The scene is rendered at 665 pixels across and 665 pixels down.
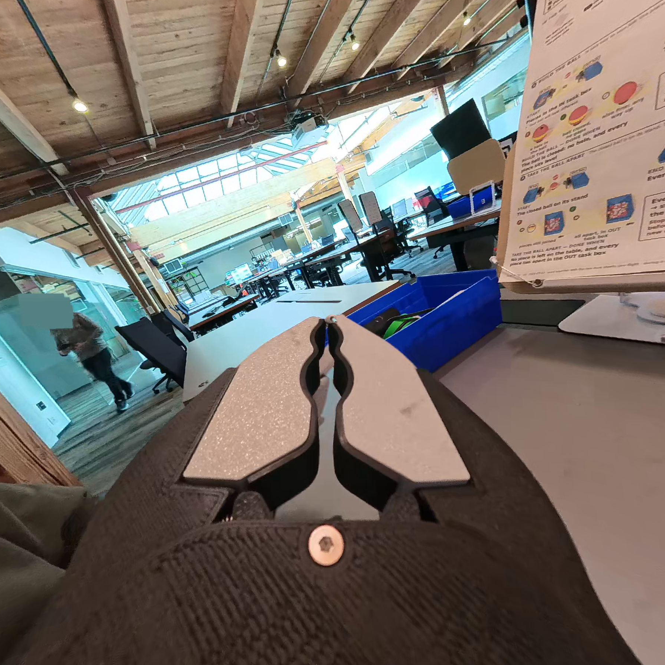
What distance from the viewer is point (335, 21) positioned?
3753 millimetres

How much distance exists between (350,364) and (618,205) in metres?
0.422

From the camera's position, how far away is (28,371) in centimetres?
419.9

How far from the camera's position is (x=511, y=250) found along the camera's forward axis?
44.2 centimetres

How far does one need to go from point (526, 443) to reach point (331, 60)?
6374mm

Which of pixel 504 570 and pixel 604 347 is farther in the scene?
pixel 604 347

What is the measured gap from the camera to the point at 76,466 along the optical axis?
2.846 metres

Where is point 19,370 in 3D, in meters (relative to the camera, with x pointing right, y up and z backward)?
(-4.357, -0.546, -4.047)

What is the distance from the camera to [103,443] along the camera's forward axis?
315.5 centimetres

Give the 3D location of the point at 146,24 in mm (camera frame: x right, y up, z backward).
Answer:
(-1794, 2951, -2904)

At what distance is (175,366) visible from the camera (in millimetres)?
1267

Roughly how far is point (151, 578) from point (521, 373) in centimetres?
46.6

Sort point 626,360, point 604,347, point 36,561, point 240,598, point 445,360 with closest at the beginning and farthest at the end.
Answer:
1. point 240,598
2. point 36,561
3. point 626,360
4. point 604,347
5. point 445,360

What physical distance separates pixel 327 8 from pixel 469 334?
16.739 feet

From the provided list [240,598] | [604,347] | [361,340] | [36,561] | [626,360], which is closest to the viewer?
[240,598]

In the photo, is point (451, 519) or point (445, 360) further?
point (445, 360)

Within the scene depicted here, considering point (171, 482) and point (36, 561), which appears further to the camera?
point (36, 561)

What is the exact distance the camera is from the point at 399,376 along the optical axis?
0.304 feet

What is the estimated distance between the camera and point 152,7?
2782 millimetres

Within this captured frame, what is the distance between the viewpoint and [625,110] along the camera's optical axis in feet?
1.109

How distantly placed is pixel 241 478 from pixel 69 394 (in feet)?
20.553

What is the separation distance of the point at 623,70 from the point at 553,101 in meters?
0.069

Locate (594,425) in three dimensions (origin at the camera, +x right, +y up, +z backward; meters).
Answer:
(0.259, -0.094, -0.299)
